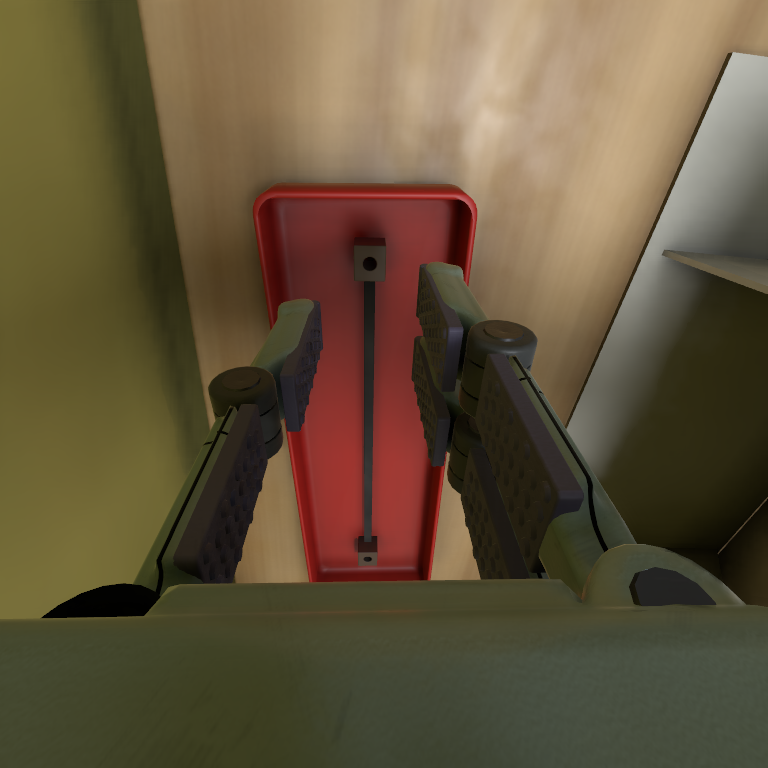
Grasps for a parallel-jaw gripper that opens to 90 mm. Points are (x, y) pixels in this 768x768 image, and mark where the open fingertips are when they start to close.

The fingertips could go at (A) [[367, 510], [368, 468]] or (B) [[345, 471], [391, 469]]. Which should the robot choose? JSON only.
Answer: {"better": "B", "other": "too_narrow"}

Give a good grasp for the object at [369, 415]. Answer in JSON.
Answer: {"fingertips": [[349, 443], [387, 443]]}

